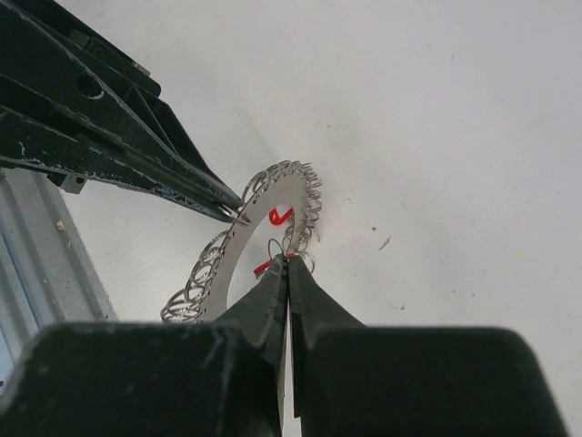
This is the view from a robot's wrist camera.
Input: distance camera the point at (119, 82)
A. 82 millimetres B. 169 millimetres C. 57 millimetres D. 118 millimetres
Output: B.
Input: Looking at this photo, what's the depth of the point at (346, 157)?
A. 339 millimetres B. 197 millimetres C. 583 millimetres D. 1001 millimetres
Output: A.
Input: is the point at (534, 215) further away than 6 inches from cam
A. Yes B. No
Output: A.
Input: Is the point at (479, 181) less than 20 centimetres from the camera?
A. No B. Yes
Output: A.
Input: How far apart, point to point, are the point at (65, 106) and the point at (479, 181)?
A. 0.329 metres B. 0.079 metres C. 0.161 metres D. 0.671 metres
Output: A.
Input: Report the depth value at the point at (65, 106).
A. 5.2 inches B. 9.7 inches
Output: A.
